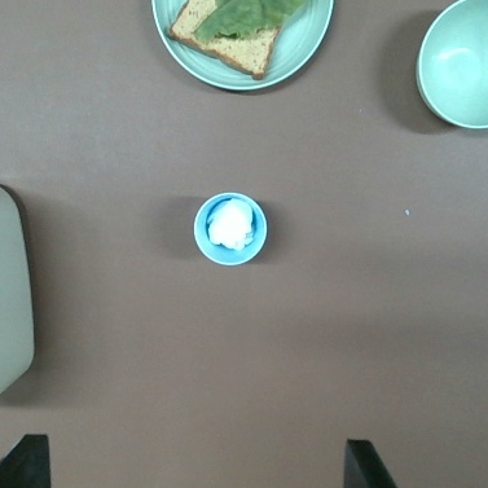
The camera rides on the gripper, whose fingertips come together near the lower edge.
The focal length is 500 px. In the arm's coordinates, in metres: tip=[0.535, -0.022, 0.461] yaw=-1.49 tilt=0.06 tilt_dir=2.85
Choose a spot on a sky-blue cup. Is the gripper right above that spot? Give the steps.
Sky-blue cup: pixel (218, 253)
Spot straight below the gripper: (229, 272)
Offset right in the picture ≈ -0.012 m
Offset up in the picture ≈ 0.029 m
Picture right, in the arm's axes = (cos(yaw), sin(yaw)) = (cos(-1.49), sin(-1.49)) = (0.081, -0.997)
Picture up, in the arm's axes = (-sin(yaw), cos(yaw)) = (0.997, 0.081)
Move = offset right × picture right + offset up × picture up = -0.012 × (0.081, -0.997) + 0.029 × (0.997, 0.081) = (0.028, 0.014) m
New position = tip + move = (0.535, -0.022) + (0.028, 0.014) = (0.563, -0.008) m
Distance to move = √(0.028² + 0.014²) = 0.031 m
Lined up (within 0.02 m)? 0.031 ≥ 0.02, so no
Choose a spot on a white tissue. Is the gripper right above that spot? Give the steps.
White tissue: pixel (229, 219)
Spot straight below the gripper: (229, 272)
Offset right in the picture ≈ 0.002 m
Offset up in the picture ≈ 0.067 m
Picture right, in the arm's axes = (cos(yaw), sin(yaw)) = (cos(-1.49), sin(-1.49)) = (0.081, -0.997)
Picture up, in the arm's axes = (-sin(yaw), cos(yaw)) = (0.997, 0.081)
Move = offset right × picture right + offset up × picture up = 0.002 × (0.081, -0.997) + 0.067 × (0.997, 0.081) = (0.067, 0.003) m
New position = tip + move = (0.535, -0.022) + (0.067, 0.003) = (0.602, -0.019) m
Distance to move = √(0.067² + 0.003²) = 0.067 m
Lined up (within 0.02 m)? 0.067 ≥ 0.02, so no
